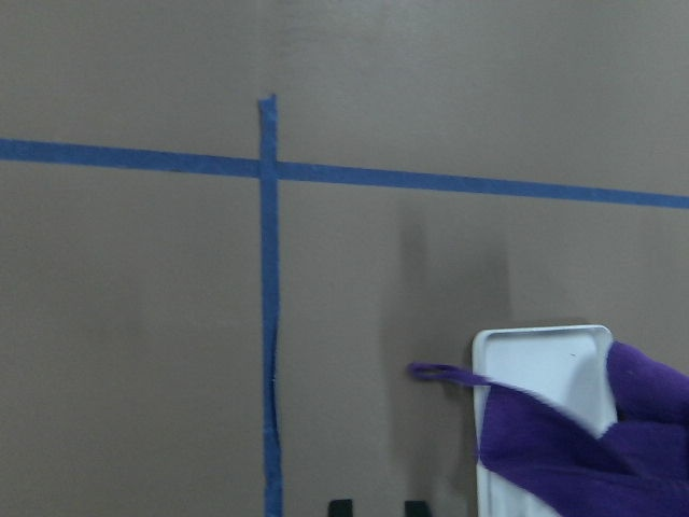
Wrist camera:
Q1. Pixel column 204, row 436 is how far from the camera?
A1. 25 cm

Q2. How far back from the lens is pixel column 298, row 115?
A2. 28 cm

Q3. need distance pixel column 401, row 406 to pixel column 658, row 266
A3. 23 cm

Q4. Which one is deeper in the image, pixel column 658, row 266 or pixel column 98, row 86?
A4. pixel column 658, row 266

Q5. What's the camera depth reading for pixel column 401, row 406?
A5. 29 cm

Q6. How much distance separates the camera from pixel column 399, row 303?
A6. 29 cm

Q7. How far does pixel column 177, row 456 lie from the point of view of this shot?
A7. 25 cm

